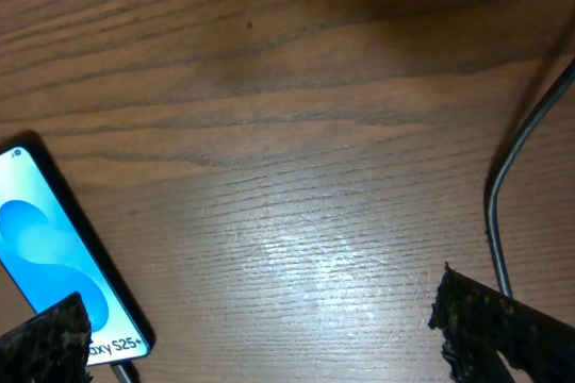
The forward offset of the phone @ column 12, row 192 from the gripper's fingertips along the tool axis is 11.4 cm.
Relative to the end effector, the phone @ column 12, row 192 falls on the left.
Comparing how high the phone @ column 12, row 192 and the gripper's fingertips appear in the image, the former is higher.
